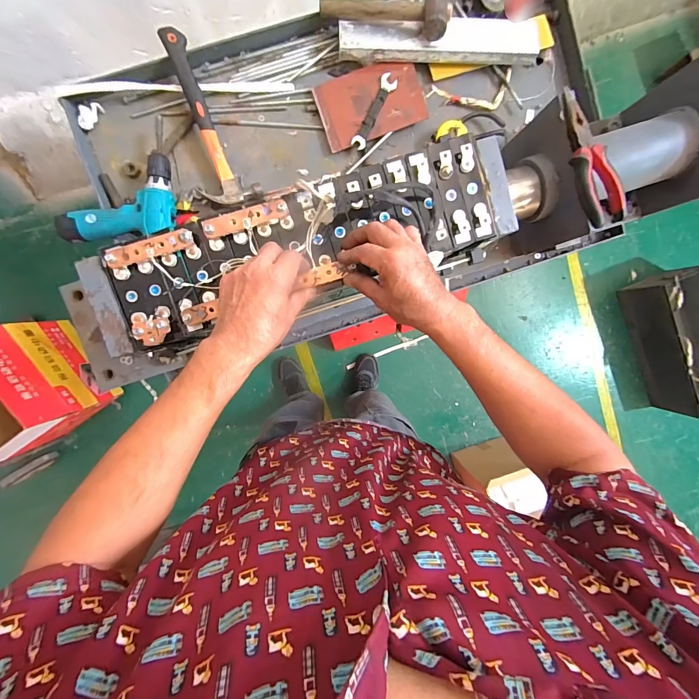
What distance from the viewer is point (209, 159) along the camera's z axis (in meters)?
0.701

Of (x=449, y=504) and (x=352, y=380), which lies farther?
(x=352, y=380)

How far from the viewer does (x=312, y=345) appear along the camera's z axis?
4.639ft

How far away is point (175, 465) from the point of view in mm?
317

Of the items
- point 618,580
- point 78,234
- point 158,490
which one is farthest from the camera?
point 78,234

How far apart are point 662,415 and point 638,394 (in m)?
0.153

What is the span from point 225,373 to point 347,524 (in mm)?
177

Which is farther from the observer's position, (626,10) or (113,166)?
(626,10)

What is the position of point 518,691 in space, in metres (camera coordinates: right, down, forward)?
(0.070, 0.142, 0.139)

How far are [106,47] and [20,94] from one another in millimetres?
339

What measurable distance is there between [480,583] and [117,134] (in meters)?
0.956

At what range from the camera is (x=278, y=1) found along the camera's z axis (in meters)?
1.026

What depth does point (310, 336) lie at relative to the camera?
2.449 feet

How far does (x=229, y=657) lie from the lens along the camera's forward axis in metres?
0.171

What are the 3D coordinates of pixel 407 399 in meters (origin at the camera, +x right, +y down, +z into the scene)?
(0.265, 0.227, 1.523)

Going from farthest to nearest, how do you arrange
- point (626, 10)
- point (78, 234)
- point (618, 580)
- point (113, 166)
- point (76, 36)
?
point (626, 10) → point (76, 36) → point (113, 166) → point (78, 234) → point (618, 580)

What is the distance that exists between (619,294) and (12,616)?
197.3cm

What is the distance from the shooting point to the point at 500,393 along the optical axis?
0.359m

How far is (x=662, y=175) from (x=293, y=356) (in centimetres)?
121.2

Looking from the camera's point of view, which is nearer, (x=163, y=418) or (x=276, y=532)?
(x=276, y=532)

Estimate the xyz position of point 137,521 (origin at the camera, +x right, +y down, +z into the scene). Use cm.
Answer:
(-18.5, 15.0, 29.1)

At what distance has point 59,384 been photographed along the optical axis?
1104 mm

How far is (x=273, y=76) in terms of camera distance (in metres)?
0.692
